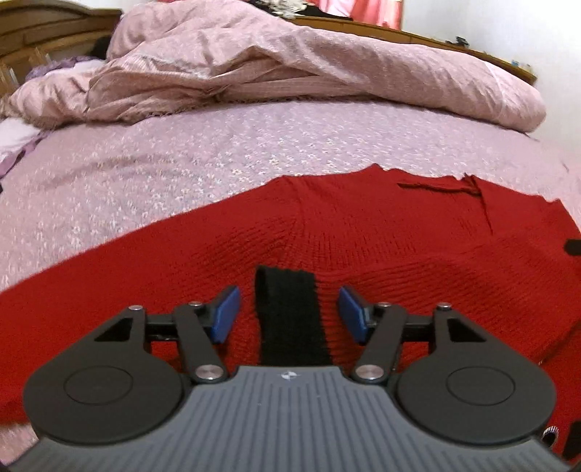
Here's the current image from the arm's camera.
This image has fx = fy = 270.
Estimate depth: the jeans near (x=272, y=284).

I can't see the jeans here.

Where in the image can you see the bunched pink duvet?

(x=290, y=69)

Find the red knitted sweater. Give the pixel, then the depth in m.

(x=363, y=232), 0.211m

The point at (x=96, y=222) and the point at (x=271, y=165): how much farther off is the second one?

approximately 0.099m

